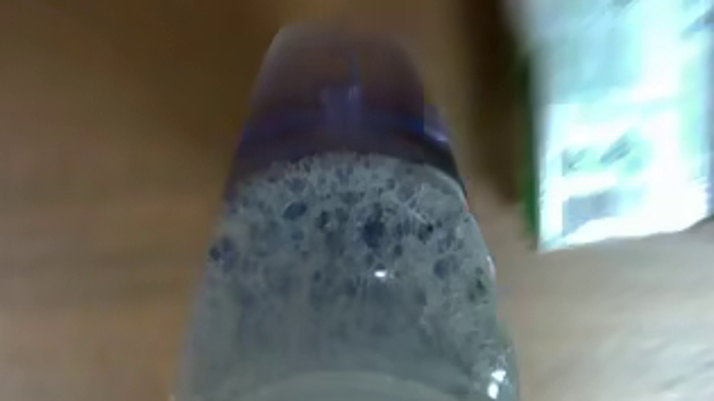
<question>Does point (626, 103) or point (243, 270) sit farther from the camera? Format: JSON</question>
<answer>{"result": "point (626, 103)"}</answer>
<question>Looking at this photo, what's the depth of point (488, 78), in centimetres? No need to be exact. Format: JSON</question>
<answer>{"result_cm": 23}</answer>
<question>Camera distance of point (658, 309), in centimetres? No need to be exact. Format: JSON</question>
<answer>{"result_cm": 26}</answer>
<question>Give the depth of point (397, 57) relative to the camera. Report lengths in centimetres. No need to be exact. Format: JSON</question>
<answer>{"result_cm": 22}</answer>
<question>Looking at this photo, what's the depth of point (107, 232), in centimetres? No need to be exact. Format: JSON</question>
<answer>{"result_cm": 23}</answer>
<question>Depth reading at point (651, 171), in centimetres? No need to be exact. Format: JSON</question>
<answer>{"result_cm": 21}</answer>
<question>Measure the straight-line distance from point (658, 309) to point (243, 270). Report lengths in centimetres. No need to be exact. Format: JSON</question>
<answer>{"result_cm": 22}</answer>
